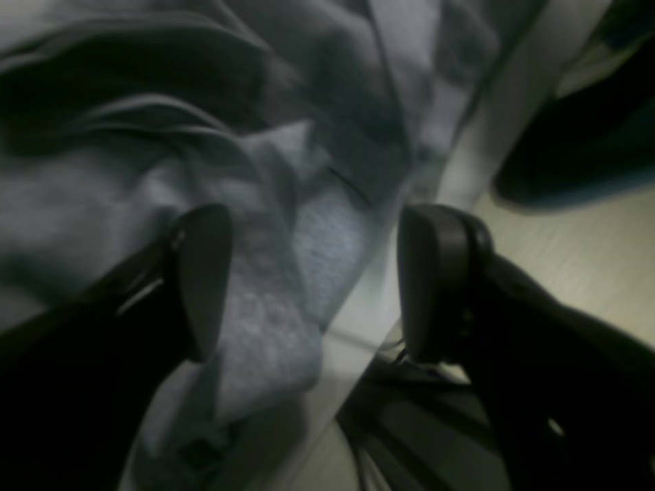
Question: Which is closer to where the photo was taken from, pixel (x=354, y=370) or pixel (x=274, y=365)?
Answer: Pixel (x=274, y=365).

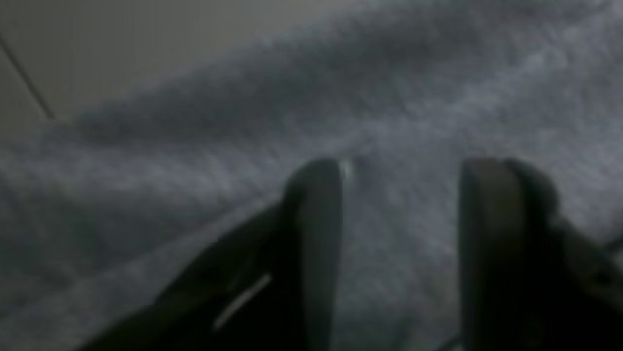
Question: Which is closer to where the photo was taken from, pixel (x=472, y=64) or pixel (x=72, y=304)?
Answer: Pixel (x=72, y=304).

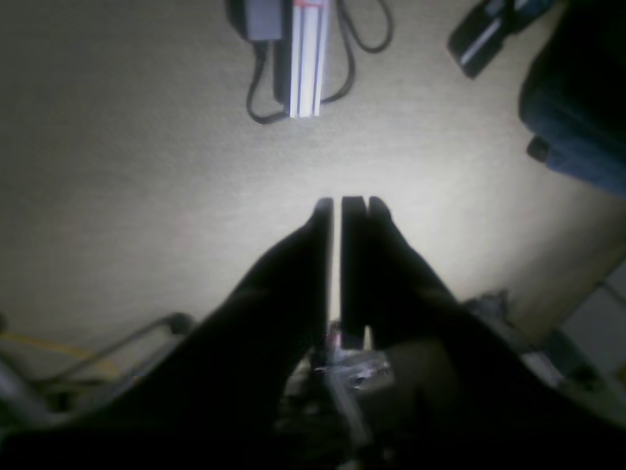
Question: Which is closer to where the photo was taken from, pixel (x=149, y=117) or pixel (x=591, y=350)?
Answer: Pixel (x=149, y=117).

